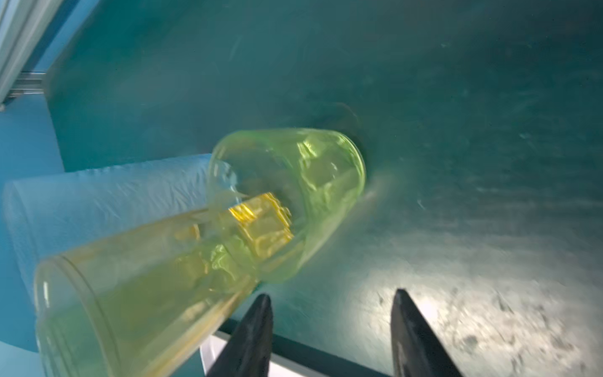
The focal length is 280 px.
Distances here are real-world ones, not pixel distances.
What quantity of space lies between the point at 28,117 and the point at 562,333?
2.728 ft

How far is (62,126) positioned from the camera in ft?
1.871

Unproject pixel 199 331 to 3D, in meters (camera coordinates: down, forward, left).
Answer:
(0.072, 0.176, 0.055)

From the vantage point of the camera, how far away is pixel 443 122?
0.150 meters

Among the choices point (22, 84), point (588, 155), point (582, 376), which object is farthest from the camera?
point (22, 84)

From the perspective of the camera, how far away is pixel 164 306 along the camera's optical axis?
0.155 meters

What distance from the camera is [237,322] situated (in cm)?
33.5

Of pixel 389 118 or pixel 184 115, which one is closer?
pixel 389 118

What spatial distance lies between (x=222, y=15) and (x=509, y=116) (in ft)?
0.750

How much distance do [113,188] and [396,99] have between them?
0.197 metres

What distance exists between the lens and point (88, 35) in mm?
411

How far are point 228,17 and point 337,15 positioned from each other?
0.110m

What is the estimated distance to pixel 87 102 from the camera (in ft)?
1.532

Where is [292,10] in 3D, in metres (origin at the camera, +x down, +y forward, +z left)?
(-0.121, 0.191, 0.006)

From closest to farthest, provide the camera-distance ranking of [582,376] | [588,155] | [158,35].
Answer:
[588,155]
[582,376]
[158,35]

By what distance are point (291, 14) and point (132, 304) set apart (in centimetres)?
18.5

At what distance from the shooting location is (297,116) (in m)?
0.214

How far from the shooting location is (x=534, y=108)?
0.123 m

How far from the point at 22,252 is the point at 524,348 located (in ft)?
0.991

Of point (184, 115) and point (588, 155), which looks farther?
point (184, 115)

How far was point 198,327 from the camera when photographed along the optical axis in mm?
174

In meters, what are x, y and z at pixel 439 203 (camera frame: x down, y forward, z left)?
(0.007, 0.164, -0.082)

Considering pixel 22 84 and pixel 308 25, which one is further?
pixel 22 84
